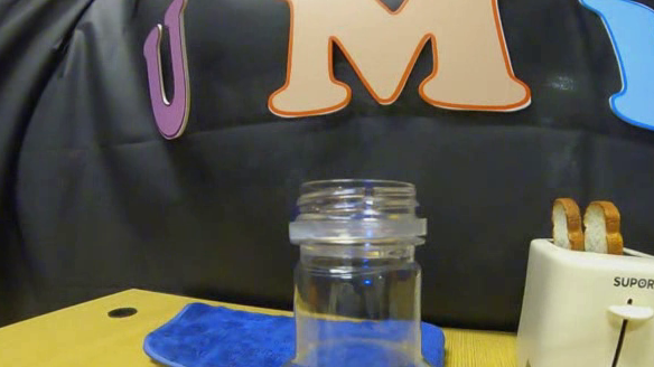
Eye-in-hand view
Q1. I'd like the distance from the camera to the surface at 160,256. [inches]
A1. Maybe 26.0 inches.

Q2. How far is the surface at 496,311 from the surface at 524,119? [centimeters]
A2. About 30.7 centimeters.

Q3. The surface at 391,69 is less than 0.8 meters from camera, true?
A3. yes

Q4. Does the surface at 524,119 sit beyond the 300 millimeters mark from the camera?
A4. yes

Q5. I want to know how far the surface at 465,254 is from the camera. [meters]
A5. Approximately 0.449 meters.

